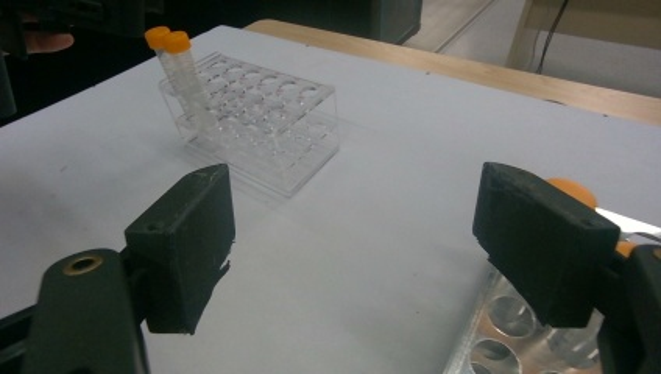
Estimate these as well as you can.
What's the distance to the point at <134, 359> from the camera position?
Looks like 46 mm.
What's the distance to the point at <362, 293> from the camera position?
Looks like 238 mm.
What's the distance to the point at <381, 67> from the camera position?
Looks like 466 mm.
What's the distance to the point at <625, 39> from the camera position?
Looks like 1203 mm.
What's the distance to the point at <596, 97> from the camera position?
Looks like 420 mm.
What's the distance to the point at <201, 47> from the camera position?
Looks like 555 mm.
